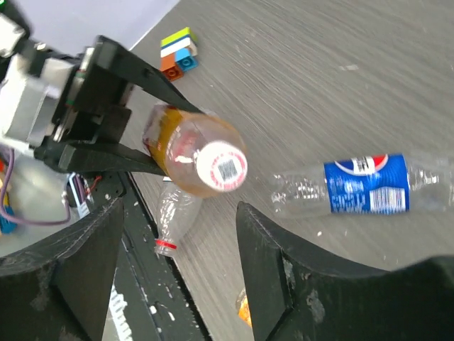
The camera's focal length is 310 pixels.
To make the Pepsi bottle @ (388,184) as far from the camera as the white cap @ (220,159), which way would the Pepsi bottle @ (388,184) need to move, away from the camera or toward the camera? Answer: toward the camera
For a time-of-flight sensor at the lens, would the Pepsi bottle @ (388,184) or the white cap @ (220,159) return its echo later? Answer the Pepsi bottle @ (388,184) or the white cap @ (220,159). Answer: the Pepsi bottle
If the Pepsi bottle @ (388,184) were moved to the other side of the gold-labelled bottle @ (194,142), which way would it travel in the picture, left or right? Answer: left
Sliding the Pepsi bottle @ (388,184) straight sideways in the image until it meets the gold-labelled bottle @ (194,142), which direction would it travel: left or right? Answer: left
